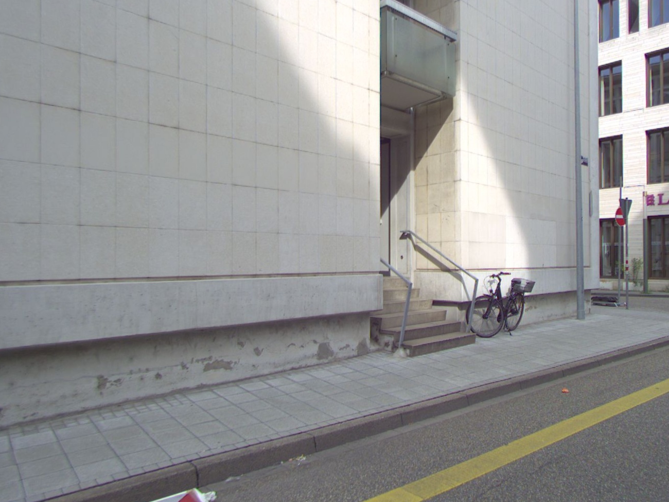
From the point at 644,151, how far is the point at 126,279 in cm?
2589

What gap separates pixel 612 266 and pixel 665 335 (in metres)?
19.7

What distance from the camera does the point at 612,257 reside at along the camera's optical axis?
26469mm

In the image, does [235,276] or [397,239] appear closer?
[235,276]

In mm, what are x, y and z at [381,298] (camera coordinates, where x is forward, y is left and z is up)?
(8421, -792, -761)

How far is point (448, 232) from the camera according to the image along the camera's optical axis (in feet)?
29.1

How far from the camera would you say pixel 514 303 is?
32.0 feet

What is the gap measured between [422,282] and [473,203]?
5.43 feet

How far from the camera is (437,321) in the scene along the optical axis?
26.3 feet

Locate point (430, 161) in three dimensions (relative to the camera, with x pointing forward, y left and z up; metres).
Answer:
(9.15, -1.75, 1.56)

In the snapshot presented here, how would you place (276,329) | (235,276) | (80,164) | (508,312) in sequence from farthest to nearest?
(508,312) → (276,329) → (235,276) → (80,164)

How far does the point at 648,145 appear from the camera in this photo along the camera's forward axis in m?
23.7

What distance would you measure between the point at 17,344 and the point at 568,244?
34.2 ft

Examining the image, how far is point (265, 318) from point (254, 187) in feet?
4.82

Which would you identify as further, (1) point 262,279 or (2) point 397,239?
(2) point 397,239

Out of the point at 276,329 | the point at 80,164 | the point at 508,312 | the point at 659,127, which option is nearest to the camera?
the point at 80,164

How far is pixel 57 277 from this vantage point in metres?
4.76

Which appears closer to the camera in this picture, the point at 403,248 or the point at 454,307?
the point at 454,307

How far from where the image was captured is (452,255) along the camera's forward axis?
8.80m

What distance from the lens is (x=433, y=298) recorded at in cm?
881

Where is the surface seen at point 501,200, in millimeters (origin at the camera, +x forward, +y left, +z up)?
(9431, -3159, 929)

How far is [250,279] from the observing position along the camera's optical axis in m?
5.96

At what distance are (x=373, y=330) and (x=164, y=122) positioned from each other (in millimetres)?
4128
